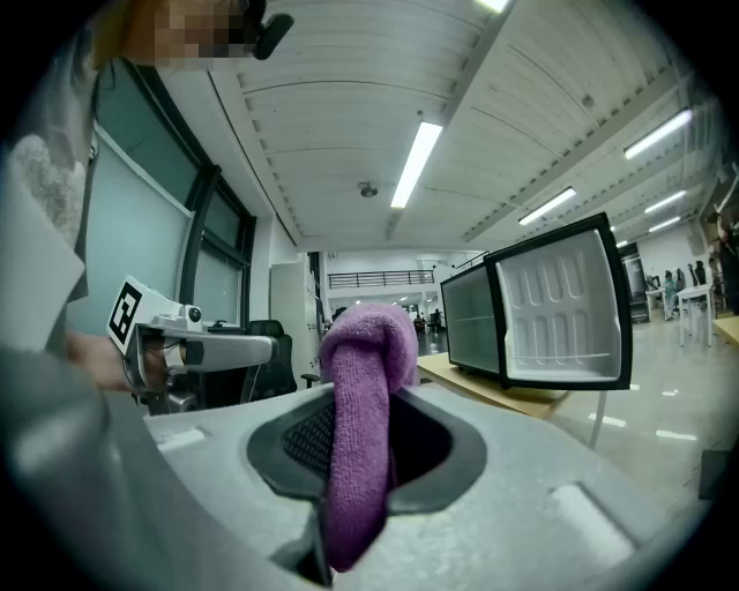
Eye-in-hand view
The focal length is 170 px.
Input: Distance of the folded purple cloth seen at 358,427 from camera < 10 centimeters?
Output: yes
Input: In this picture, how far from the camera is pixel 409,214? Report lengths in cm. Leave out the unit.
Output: 282.5
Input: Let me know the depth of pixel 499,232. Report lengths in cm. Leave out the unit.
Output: 325.5
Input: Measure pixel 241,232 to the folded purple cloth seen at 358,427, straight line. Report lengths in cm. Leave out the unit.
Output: 261.2
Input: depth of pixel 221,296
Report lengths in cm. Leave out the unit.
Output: 143.8
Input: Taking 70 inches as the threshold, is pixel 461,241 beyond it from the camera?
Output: yes
